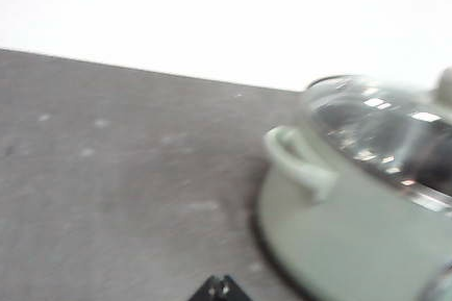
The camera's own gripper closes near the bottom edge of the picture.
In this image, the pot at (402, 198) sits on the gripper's right.
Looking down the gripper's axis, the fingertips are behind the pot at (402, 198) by 18.1 centimeters.
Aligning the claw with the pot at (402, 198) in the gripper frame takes 12.2 centimeters to the right and 4.0 centimeters down.
